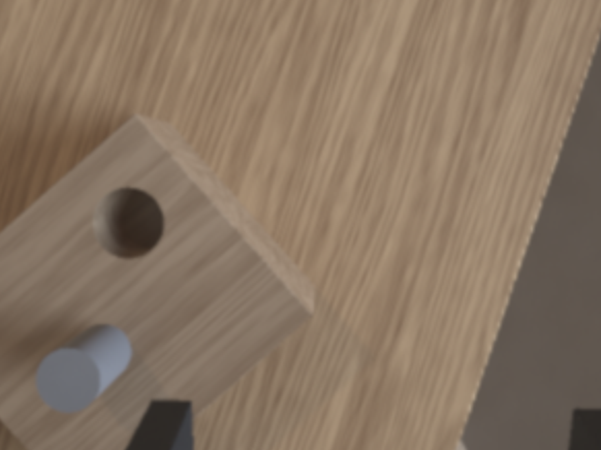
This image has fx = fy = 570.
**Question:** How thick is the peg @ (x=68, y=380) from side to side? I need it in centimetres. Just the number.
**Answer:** 2.5

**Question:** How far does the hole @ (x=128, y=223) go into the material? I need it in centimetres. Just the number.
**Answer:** 3.8

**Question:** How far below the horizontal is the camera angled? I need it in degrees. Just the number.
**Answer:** 84

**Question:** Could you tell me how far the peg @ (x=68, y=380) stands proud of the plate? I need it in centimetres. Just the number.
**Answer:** 3.5

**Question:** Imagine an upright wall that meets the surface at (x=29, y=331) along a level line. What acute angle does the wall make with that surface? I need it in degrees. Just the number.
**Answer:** 90

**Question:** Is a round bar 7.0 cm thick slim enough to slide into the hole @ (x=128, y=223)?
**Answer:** No

